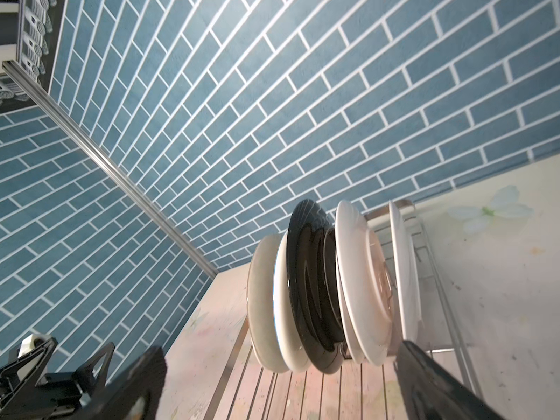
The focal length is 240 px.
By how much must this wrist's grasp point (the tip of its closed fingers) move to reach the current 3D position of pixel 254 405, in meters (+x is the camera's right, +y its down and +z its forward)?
(-0.045, 0.276, 0.320)

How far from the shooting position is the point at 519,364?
0.810ft

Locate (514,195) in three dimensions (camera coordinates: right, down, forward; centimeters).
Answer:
(39.6, -2.3, 40.5)

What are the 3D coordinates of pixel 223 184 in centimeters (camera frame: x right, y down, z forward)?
(-18.1, -7.4, 76.0)

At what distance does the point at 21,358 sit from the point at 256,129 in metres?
0.567

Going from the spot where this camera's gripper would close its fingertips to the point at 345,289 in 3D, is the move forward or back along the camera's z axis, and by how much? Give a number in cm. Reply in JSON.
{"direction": "forward", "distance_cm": 14.0}

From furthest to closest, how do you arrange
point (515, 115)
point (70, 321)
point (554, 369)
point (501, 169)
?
point (70, 321) → point (501, 169) → point (515, 115) → point (554, 369)

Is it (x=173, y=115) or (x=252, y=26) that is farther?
(x=173, y=115)

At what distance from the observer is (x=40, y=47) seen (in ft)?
2.222

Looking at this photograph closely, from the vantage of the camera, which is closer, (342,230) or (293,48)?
(342,230)

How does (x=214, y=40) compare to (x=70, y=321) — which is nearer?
(x=214, y=40)

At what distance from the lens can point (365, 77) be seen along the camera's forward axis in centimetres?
47.9

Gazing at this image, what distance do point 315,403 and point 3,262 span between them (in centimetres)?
83.9

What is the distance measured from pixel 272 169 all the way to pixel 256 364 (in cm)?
44.8

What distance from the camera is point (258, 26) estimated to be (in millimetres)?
492

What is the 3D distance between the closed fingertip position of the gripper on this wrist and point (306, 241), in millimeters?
193

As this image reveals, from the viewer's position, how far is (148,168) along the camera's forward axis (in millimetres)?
838

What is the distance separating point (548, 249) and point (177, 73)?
77.2 cm

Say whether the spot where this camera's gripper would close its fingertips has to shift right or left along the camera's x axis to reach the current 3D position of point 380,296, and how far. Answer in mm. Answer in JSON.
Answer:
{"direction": "right", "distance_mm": 114}

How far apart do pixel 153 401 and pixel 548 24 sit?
0.617m

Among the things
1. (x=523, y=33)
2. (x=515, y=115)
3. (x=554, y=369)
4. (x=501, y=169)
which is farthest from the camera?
(x=501, y=169)

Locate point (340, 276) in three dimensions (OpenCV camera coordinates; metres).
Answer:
(0.061, 0.063, 0.237)

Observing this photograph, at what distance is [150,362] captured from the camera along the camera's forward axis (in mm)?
76

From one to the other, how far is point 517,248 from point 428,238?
4.87 inches

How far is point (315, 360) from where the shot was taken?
264mm

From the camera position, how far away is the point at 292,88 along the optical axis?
534 millimetres

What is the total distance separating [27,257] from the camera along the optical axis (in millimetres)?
645
